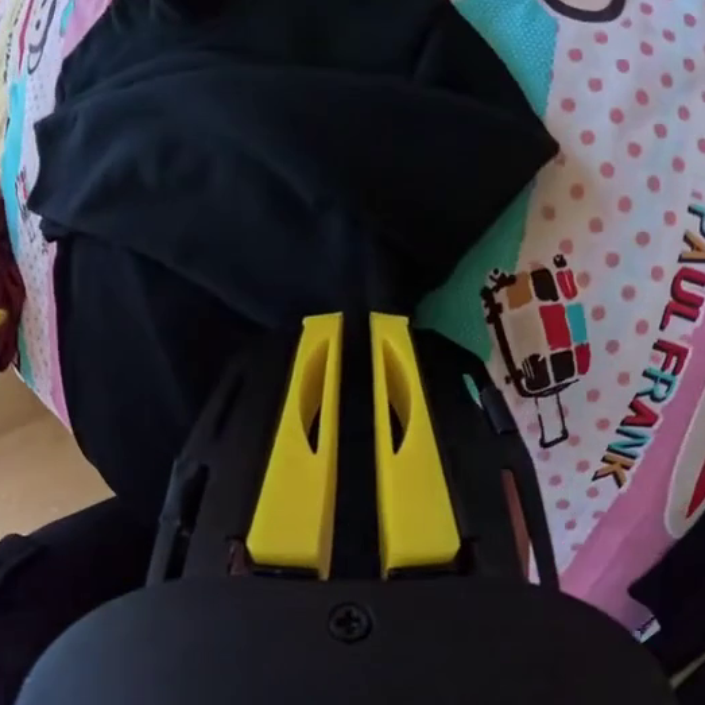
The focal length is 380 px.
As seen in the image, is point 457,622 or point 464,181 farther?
point 464,181

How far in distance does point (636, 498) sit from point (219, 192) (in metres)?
0.349

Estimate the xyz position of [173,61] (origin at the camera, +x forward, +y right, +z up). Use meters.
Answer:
(0.219, -0.140, 0.224)

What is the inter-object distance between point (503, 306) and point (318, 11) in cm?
22.7

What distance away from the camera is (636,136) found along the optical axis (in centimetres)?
15.3

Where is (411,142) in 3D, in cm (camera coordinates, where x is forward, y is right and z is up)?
(17.7, 3.2, 10.9)

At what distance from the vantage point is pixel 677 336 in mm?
172

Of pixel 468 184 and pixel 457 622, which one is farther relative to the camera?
pixel 468 184

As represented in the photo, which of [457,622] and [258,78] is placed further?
[258,78]

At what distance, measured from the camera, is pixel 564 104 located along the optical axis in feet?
0.539

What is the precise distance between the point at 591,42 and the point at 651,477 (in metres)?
0.270

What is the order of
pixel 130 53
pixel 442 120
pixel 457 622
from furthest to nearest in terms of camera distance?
pixel 130 53 → pixel 442 120 → pixel 457 622

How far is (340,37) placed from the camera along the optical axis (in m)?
0.186

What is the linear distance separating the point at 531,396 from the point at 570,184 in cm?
12.9

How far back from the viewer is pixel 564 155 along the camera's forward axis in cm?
17.5

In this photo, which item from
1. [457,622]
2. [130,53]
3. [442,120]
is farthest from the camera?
[130,53]

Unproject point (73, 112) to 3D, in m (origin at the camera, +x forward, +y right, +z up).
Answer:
(0.268, -0.283, 0.238)

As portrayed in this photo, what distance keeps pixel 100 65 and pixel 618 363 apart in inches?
19.86

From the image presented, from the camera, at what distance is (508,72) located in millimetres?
167

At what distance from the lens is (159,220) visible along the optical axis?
24.7cm

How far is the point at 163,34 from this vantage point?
8.69 inches

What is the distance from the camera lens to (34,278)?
44.7cm

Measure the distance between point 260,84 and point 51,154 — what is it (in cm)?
28.9
